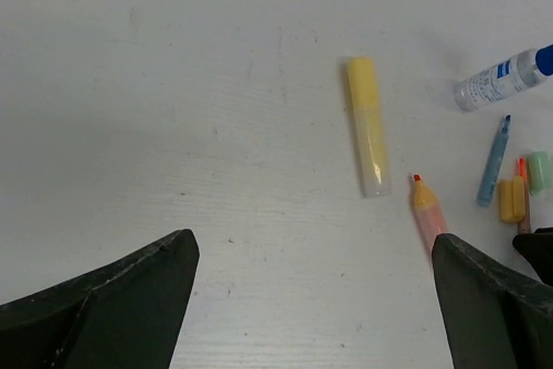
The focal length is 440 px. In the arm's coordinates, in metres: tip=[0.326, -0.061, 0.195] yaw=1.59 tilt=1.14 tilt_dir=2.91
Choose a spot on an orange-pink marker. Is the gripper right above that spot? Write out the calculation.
Orange-pink marker: at (426, 204)
Spot straight below the gripper: (204, 259)
Error right in the picture: about 0.185 m
Error up in the picture: about 0.050 m
Picture right, in the arm's axes = (cos(yaw), sin(yaw)) = (cos(1.59), sin(1.59)) = (-0.019, 1.000)
Picture up, in the arm's axes = (-sin(yaw), cos(yaw)) = (-1.000, -0.019)
Move = error right * picture right + error up * picture up = 0.185 * (-0.019, 1.000) + 0.050 * (-1.000, -0.019) = (-0.054, 0.184) m
Target = tip + move = (0.326, -0.061) + (-0.054, 0.184) = (0.272, 0.123) m
Length of the move = sqrt((-0.054)^2 + 0.184^2) = 0.192 m
Lined up (within 0.02 m)? 0.192 >= 0.02, so no
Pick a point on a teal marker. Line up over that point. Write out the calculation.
Teal marker: at (485, 194)
Spot straight below the gripper: (204, 259)
Error right in the picture: about 0.261 m
Error up in the picture: about 0.067 m
Picture right, in the arm's axes = (cos(yaw), sin(yaw)) = (cos(1.59), sin(1.59)) = (-0.019, 1.000)
Picture up, in the arm's axes = (-sin(yaw), cos(yaw)) = (-1.000, -0.019)
Move = error right * picture right + error up * picture up = 0.261 * (-0.019, 1.000) + 0.067 * (-1.000, -0.019) = (-0.072, 0.260) m
Target = tip + move = (0.326, -0.061) + (-0.072, 0.260) = (0.254, 0.199) m
Length of the move = sqrt((-0.072)^2 + 0.260^2) = 0.270 m
Lined up to begin with (within 0.02 m)? 0.270 >= 0.02, so no
